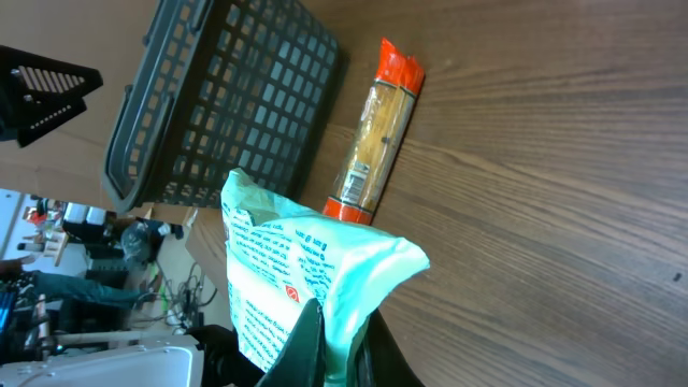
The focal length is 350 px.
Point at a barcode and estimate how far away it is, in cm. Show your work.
Location: (355, 183)
Edges: (349, 202), (357, 172)
Apparent span = √((357 - 349)² + (202 - 172)²) = 31 px
Physical span ≈ 4.4 cm
Depth = focal length × physical span / apparent span = 350 × 4.4 / 31 = 49.7 cm
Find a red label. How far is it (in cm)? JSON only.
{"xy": [292, 294], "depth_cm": 10.6}
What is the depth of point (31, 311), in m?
2.196
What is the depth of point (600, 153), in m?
0.339
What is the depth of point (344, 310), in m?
0.083
